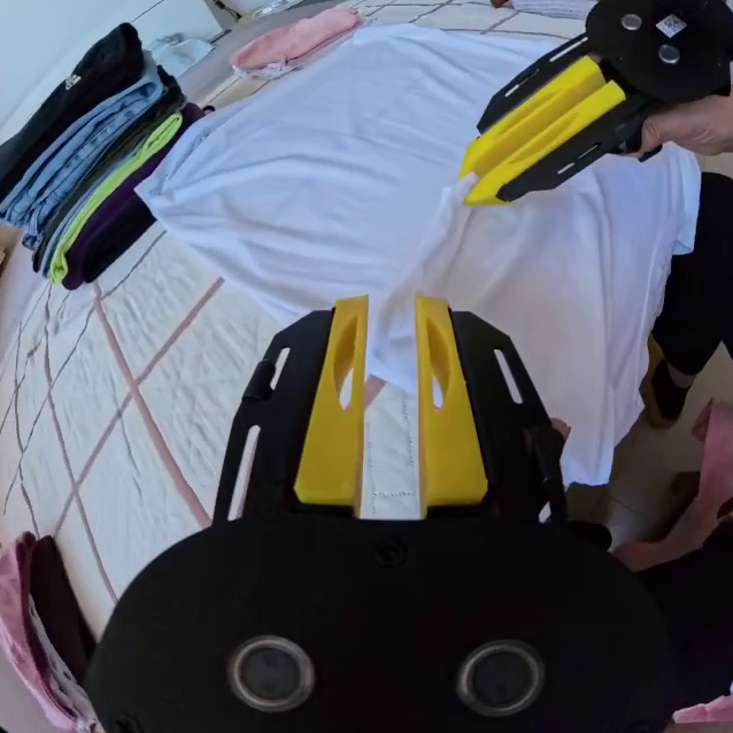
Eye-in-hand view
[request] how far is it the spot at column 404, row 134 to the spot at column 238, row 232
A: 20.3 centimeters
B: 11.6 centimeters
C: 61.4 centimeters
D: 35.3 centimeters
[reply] A
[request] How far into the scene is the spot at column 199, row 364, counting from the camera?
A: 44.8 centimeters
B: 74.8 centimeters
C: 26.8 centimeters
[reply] C
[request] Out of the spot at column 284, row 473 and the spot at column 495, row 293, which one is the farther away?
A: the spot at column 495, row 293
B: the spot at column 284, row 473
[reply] A
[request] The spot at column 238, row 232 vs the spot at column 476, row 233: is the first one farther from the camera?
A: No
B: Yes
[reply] B
